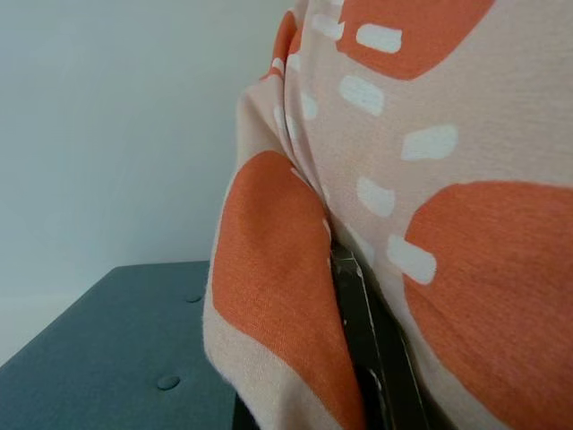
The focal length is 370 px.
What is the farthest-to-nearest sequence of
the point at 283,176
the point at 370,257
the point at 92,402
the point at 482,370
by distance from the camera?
the point at 92,402 > the point at 283,176 > the point at 370,257 > the point at 482,370

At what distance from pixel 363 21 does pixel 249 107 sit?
5.8cm

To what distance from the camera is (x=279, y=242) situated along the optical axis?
0.083m

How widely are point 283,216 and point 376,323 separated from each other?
0.035 meters

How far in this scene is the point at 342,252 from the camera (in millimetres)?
86

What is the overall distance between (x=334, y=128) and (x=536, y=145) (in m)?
0.047

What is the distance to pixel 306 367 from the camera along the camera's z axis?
0.060m

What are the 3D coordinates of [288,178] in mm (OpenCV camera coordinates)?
(0, -10, 105)

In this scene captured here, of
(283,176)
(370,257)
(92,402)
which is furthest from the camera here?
(92,402)

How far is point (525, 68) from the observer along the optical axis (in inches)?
2.49

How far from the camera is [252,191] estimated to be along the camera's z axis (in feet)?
0.313

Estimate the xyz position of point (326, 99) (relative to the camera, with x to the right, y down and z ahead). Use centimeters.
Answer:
(1.0, -3.1, 10.0)

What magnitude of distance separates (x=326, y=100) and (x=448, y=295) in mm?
62

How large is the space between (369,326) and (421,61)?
0.167ft

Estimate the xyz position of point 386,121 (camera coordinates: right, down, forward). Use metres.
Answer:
(0.020, -0.019, 0.076)

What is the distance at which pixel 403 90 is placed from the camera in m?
0.072

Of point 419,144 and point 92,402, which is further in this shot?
point 92,402

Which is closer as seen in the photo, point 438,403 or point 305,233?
point 438,403

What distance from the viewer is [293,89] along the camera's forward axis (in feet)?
0.392

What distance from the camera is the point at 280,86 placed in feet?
0.425

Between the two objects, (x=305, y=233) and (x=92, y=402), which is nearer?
(x=305, y=233)

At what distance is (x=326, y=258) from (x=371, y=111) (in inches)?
1.34

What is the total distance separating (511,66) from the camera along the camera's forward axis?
6.4cm
